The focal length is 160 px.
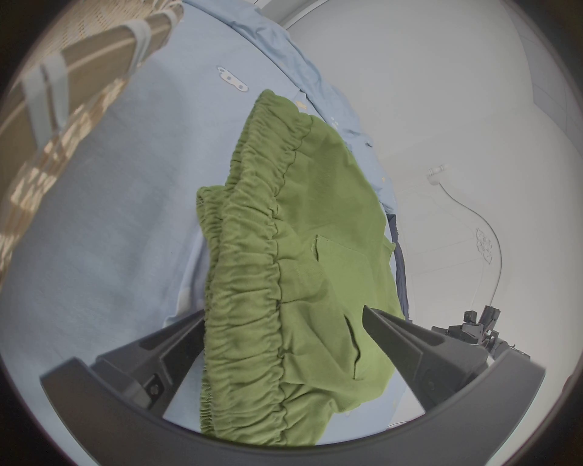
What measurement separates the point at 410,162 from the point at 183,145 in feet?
5.632

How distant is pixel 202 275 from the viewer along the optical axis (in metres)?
0.075

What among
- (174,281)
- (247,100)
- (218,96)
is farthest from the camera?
(247,100)

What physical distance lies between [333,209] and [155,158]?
13.7 cm

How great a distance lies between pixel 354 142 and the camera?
0.473 m

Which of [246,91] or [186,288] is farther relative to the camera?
[246,91]

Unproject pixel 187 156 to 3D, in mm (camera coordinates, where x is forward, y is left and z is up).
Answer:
(84, 66, 49)

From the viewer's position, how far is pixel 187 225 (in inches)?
2.98

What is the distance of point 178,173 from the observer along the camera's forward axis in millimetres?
77

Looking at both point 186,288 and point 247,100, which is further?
point 247,100

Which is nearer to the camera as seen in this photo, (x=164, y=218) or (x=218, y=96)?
(x=164, y=218)

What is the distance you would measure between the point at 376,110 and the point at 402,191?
0.776m

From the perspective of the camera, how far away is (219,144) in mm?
104

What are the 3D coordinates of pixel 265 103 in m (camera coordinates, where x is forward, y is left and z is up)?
(0.066, 0.013, 0.067)

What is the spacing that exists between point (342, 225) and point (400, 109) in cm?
168.8

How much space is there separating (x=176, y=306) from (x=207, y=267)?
0.085ft

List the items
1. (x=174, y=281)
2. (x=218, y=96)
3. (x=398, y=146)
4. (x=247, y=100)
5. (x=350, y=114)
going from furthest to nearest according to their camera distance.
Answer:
(x=398, y=146) → (x=350, y=114) → (x=247, y=100) → (x=218, y=96) → (x=174, y=281)

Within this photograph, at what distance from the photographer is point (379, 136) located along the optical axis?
1299 millimetres

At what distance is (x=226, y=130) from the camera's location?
0.113 m

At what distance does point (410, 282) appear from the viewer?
817 millimetres

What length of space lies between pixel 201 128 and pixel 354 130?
557mm

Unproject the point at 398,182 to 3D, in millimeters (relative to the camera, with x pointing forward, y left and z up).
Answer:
(1169, -926, 439)

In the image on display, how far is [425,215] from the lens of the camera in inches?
35.61
